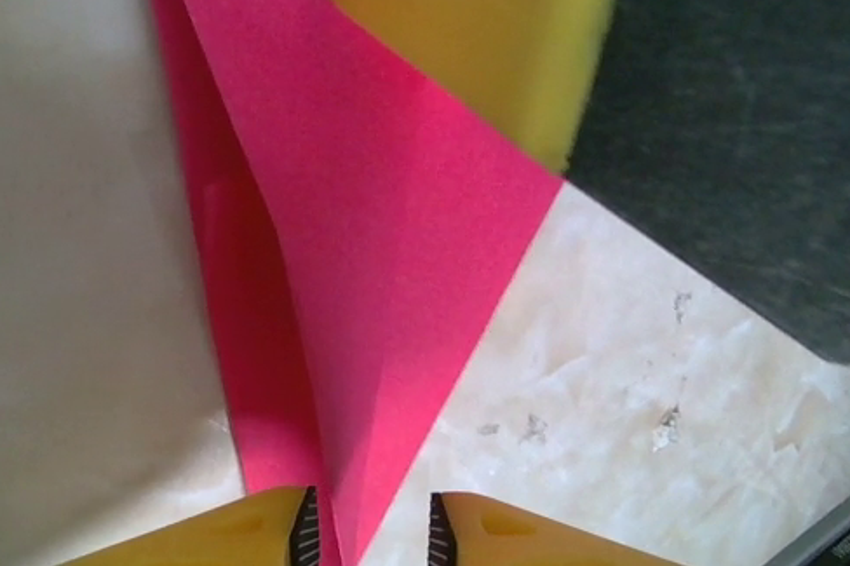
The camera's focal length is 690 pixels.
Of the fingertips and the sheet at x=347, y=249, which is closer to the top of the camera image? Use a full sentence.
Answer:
The sheet at x=347, y=249 is closer to the top edge than the fingertips.
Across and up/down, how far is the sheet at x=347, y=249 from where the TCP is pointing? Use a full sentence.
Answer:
The lateral and vertical move bringing the gripper in line with the sheet at x=347, y=249 is 0.4 cm left and 2.9 cm up.
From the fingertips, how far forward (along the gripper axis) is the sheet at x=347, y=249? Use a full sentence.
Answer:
The approach-axis offset between the TCP and the sheet at x=347, y=249 is 2.7 cm.
